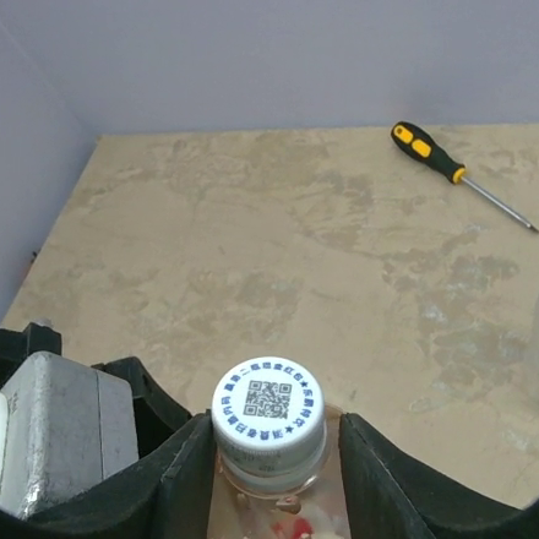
Input: how wide is the white cap seen at (266, 404), more than 6.6cm?
Output: no
